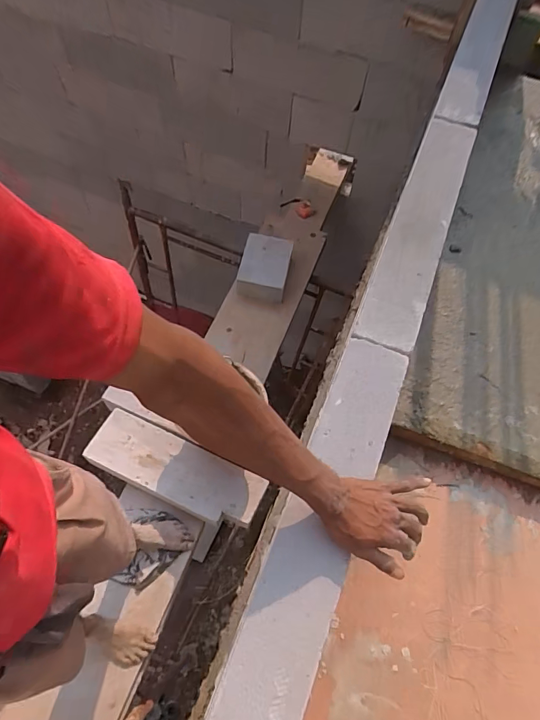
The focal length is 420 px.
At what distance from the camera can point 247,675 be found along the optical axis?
1.440 feet

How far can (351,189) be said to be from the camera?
266.8cm

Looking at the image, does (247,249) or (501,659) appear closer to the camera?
(501,659)

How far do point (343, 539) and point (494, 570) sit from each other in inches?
19.72

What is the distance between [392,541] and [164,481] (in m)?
1.00

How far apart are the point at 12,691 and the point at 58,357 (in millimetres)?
541

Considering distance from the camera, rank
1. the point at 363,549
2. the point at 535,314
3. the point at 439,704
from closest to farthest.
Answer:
1. the point at 363,549
2. the point at 439,704
3. the point at 535,314

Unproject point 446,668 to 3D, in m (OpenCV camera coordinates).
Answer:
(0.318, 0.563, 0.695)

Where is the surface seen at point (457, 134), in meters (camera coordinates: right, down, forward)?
(0.414, -0.483, 1.002)

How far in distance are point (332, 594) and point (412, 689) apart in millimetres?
392

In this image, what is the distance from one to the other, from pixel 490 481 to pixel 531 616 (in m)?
0.26

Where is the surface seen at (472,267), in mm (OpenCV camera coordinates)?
(522, -223, 1128)

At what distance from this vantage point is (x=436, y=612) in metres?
0.74

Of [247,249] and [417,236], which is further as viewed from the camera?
[247,249]

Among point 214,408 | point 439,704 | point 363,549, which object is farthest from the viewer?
point 439,704

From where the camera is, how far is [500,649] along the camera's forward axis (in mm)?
714

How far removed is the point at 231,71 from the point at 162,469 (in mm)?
2063

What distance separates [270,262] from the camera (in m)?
1.91

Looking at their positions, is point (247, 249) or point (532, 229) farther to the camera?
point (247, 249)

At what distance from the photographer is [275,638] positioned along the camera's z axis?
45.8 centimetres

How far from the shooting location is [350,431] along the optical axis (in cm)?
59.9

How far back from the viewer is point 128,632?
1144 millimetres

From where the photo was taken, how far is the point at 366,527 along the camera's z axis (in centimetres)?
48.5
